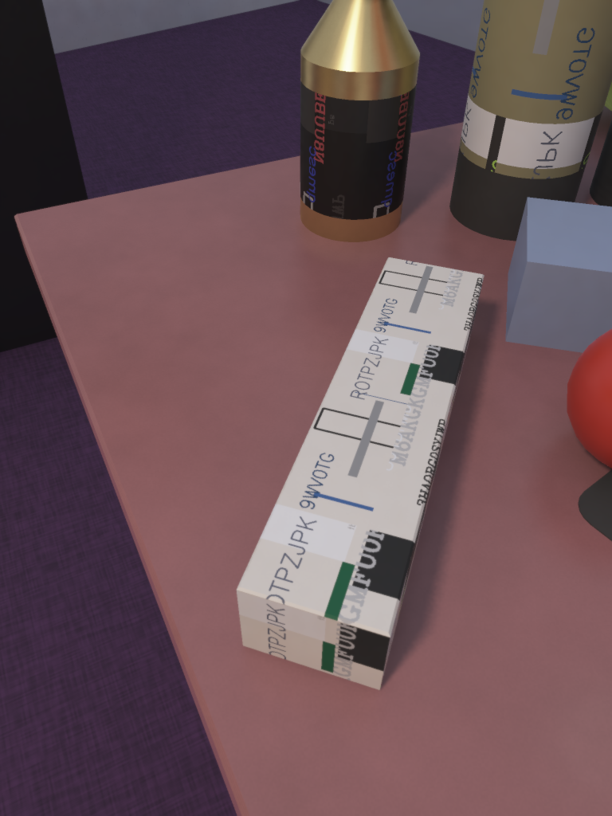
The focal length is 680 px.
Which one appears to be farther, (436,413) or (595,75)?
(595,75)

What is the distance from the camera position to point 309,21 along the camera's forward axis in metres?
3.420

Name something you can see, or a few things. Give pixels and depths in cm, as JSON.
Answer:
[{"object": "box", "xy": [362, 481], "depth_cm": 23.2}]

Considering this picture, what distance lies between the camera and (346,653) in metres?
0.208

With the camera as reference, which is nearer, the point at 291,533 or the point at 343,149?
the point at 291,533

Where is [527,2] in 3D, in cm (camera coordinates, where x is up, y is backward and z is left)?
(19.8, -33.4, -10.8)

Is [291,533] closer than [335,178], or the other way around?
[291,533]

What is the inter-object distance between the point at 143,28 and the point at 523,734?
3.672 meters

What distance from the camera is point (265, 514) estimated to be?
0.267 m

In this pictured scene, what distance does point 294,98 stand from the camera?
2.685 m

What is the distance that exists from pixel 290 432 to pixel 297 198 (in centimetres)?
21.5

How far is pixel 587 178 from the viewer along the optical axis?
0.477 m

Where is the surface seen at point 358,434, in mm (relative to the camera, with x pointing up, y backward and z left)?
(-10, -248, -19)

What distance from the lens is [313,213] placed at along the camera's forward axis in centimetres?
41.2

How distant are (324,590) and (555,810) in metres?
0.089

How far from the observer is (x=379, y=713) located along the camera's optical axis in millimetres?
213

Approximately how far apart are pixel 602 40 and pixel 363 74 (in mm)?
119

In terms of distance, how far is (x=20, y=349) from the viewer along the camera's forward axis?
61.70 inches
